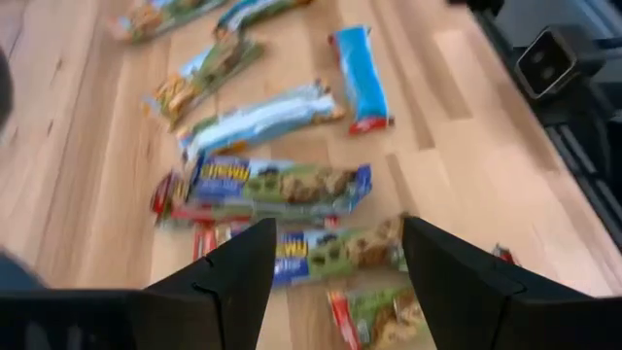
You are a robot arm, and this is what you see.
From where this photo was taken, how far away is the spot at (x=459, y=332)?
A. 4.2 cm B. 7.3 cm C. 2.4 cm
B. 7.3 cm
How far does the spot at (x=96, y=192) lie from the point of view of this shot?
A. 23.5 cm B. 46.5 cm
A. 23.5 cm
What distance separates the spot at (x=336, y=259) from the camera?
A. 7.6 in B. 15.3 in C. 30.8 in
A. 7.6 in
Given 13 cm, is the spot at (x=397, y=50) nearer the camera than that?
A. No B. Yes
A. No
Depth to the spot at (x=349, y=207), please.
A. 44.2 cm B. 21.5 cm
B. 21.5 cm
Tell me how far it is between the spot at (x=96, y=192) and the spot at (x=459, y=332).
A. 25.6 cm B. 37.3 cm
A. 25.6 cm
